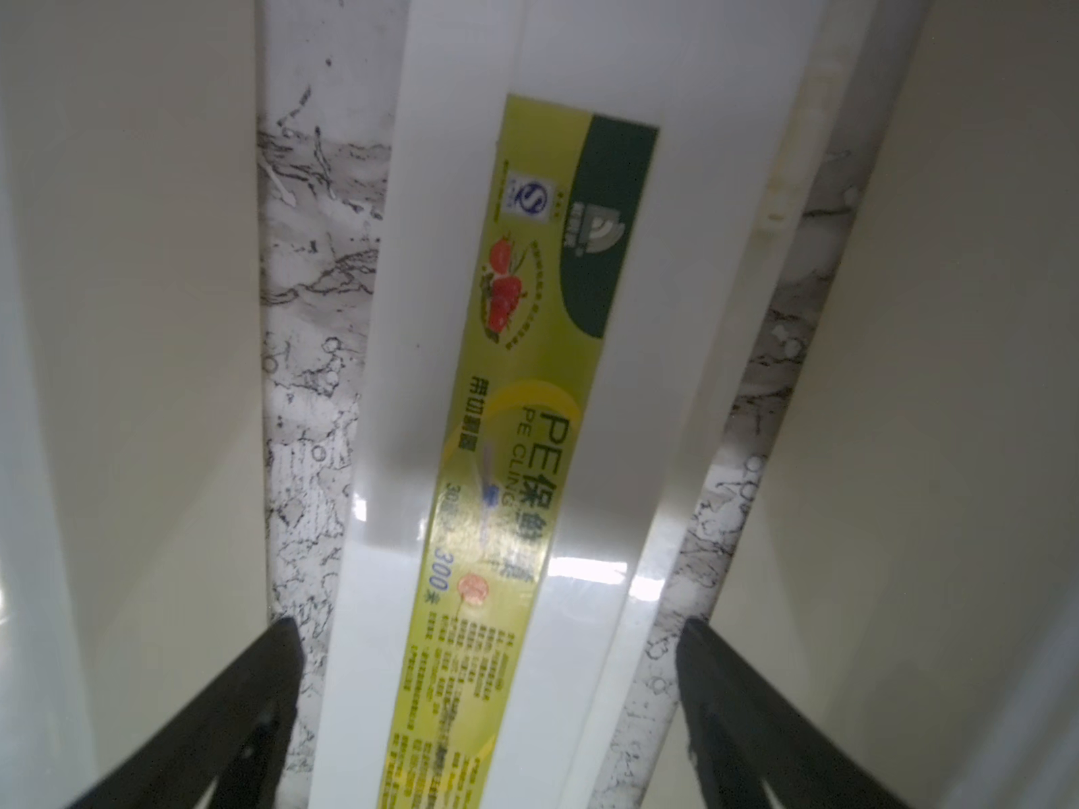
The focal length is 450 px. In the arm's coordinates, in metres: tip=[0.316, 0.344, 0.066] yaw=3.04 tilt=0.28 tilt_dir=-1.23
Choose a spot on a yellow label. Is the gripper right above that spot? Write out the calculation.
Yellow label: at (573, 158)
Where the gripper would land: (504, 605)
Error right in the picture ≈ 0.013 m
Error up in the picture ≈ 0.093 m
Picture right, in the arm's axes = (cos(yaw), sin(yaw)) = (cos(3.04), sin(3.04)) = (-0.995, 0.101)
Picture up, in the arm's axes = (-sin(yaw), cos(yaw)) = (-0.101, -0.995)
Move = error right * picture right + error up * picture up = 0.013 * (-0.995, 0.101) + 0.093 * (-0.101, -0.995) = (-0.022, -0.091) m
Target = tip + move = (0.316, 0.344) + (-0.022, -0.091) = (0.294, 0.253) m
Distance to move = sqrt((-0.022)^2 + (-0.091)^2) = 0.094 m
Lined up (within 0.02 m)? 0.094 >= 0.02, so no
